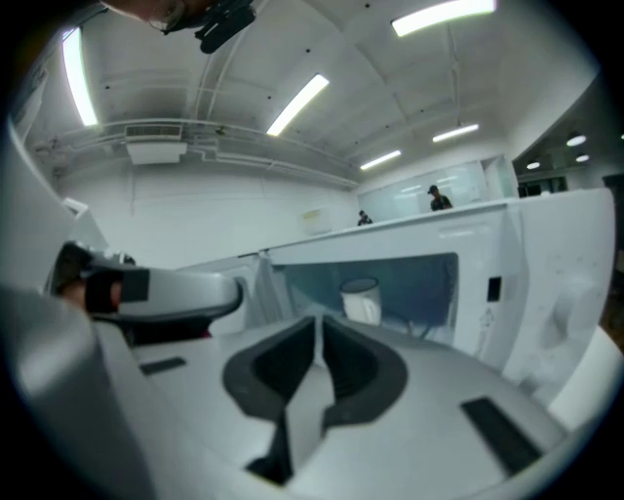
pixel (202, 219) observed depth: 230 centimeters
nearest pick (pixel (210, 241), pixel (392, 229)): Pixel (392, 229)
estimated depth of pixel (296, 149): 359 centimeters
